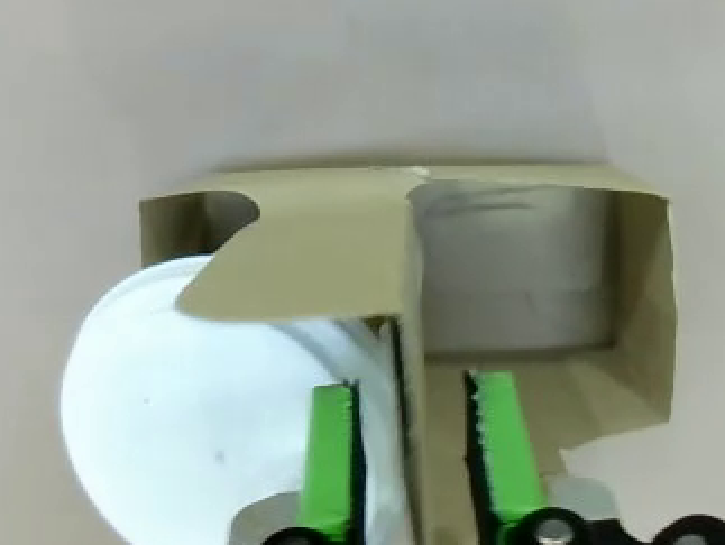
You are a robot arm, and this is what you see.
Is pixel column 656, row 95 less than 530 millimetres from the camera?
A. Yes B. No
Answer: A. Yes
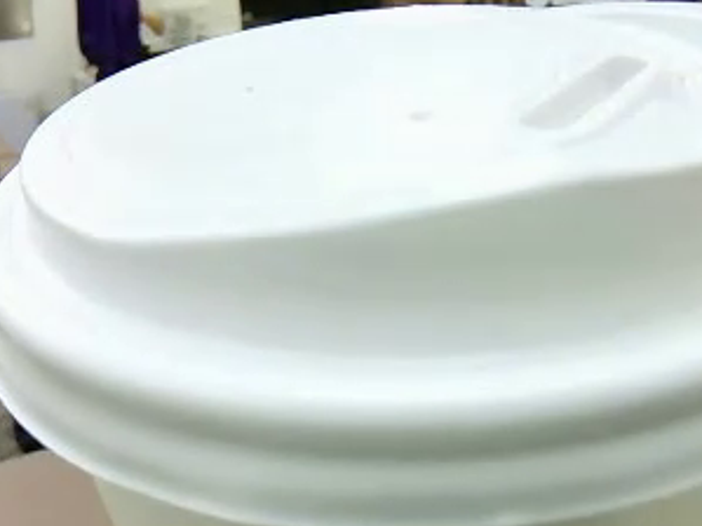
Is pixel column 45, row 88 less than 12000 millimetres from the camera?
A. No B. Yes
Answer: B. Yes
